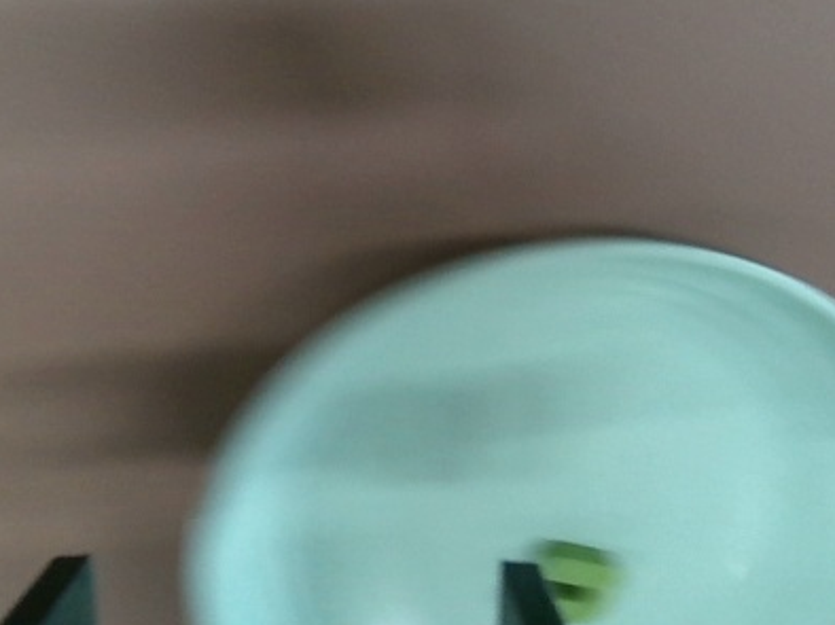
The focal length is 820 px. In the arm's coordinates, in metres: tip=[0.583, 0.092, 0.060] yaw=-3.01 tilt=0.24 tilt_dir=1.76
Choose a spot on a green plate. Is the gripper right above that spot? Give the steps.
Green plate: pixel (732, 397)
Going straight down, the gripper lands at: (310, 446)
Error right in the picture ≈ 0.112 m
Error up in the picture ≈ 0.008 m
Picture right, in the arm's axes = (cos(yaw), sin(yaw)) = (cos(-3.01), sin(-3.01)) = (-0.991, -0.131)
Picture up, in the arm's axes = (-sin(yaw), cos(yaw)) = (0.131, -0.991)
Move = error right × picture right + error up × picture up = 0.112 × (-0.991, -0.131) + 0.008 × (0.131, -0.991) = (-0.110, -0.023) m
Goal = tip + move = (0.583, 0.092) + (-0.110, -0.023) = (0.473, 0.069) m
Distance to move = √((-0.110)² + (-0.023)²) = 0.112 m
Lined up (within 0.02 m)? 0.112 ≥ 0.02, so no
